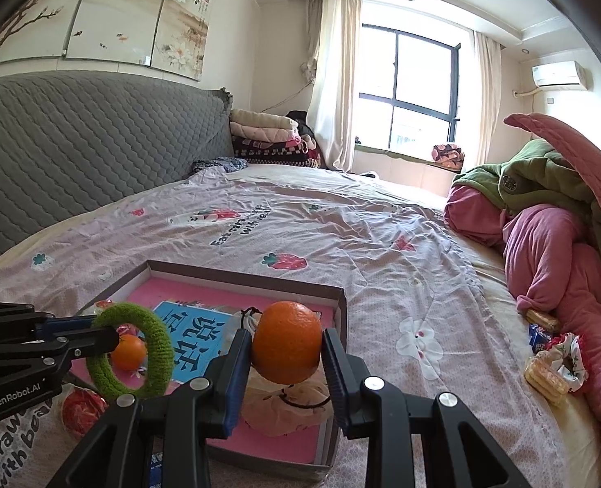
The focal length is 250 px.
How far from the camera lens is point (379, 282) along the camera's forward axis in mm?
391

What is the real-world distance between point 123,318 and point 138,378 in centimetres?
9.4

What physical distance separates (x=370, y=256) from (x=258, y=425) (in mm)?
385

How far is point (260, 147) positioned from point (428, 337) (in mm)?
1809

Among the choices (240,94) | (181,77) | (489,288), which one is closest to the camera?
(489,288)

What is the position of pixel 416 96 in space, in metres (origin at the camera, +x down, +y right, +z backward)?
(-2.058, 1.587, -2.756)

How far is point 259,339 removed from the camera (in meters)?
0.102

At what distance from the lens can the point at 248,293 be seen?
329mm

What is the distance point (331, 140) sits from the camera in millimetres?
2398

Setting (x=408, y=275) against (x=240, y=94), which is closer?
(x=408, y=275)

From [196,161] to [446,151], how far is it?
8.295 feet

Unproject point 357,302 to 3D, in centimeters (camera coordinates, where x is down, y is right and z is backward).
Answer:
(8.1, 8.1, -34.0)

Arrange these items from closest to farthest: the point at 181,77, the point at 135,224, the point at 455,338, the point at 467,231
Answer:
the point at 455,338 < the point at 135,224 < the point at 467,231 < the point at 181,77

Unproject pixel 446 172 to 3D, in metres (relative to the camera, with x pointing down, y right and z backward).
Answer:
(-0.859, 1.672, -2.474)

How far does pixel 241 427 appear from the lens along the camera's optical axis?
153 mm

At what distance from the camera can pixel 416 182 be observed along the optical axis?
2.605m

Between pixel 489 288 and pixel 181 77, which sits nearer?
pixel 489 288

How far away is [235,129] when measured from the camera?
174.2cm

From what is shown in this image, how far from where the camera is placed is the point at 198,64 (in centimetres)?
142.9

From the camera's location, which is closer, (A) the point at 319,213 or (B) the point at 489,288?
(B) the point at 489,288

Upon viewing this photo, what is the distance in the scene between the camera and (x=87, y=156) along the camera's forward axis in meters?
0.608

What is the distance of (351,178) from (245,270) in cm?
117.1

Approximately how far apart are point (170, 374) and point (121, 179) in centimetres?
98.2
